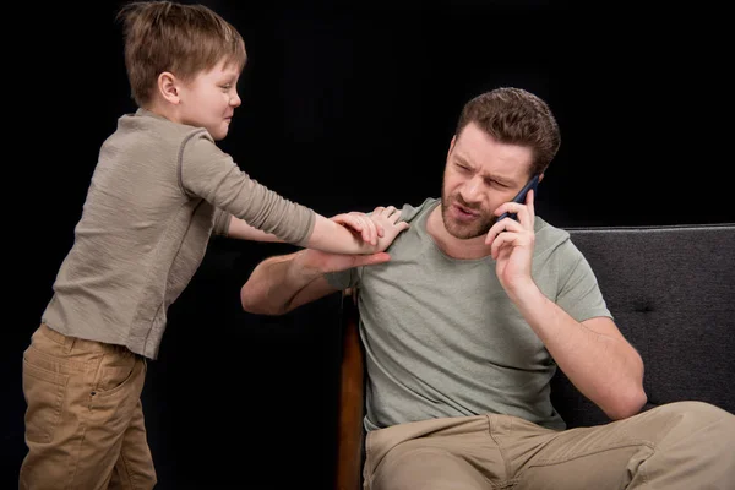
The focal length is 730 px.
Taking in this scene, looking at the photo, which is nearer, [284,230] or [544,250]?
[284,230]

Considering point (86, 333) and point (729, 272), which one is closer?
point (86, 333)

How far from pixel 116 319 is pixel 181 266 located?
183 mm

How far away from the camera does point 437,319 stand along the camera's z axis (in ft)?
6.02

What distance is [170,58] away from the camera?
62.2 inches

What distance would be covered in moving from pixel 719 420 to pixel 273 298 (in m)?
1.10

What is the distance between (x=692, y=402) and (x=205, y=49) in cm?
129

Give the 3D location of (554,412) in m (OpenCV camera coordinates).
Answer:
(0.50, 0.45, 1.94)

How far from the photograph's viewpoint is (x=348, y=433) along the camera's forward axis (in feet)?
5.69

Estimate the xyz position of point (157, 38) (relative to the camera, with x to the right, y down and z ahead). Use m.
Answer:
(-0.46, -0.45, 1.58)

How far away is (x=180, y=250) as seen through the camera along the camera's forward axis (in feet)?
5.38

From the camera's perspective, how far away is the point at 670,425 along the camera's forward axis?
1495mm

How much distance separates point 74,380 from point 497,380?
0.99 metres

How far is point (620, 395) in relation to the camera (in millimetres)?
1679

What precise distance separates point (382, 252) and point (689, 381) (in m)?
0.99

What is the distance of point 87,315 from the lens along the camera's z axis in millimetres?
1580

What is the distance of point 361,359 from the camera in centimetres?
190

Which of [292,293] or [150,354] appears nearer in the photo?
[150,354]

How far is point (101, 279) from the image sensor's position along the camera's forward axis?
1574 mm

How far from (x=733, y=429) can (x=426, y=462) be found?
623 mm

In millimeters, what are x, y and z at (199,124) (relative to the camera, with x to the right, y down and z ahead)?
(-383, -274, 1655)
